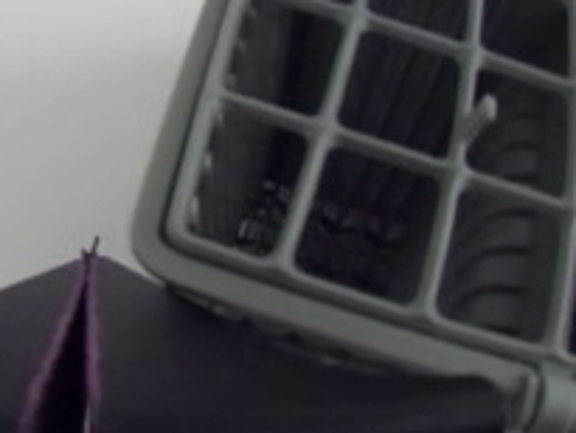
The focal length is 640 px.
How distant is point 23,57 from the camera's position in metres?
0.218

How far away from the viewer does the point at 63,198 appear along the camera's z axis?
0.197 m

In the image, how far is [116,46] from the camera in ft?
0.738

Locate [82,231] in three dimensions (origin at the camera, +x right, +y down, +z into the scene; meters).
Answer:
(-0.064, 0.006, 0.193)

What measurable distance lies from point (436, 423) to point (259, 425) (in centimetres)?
1.3

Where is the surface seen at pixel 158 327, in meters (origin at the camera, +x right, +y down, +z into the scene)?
(-0.014, 0.013, 0.072)

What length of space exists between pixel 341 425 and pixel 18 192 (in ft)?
0.584

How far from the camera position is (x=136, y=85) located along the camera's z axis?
21.8 cm

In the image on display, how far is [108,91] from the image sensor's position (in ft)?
0.708

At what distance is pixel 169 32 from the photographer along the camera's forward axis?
0.756ft

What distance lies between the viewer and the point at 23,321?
0.073 meters

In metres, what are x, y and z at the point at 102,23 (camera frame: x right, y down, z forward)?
(-0.070, -0.074, 0.229)

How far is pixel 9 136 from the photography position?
20.3cm

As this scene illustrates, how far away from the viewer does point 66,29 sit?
0.225m
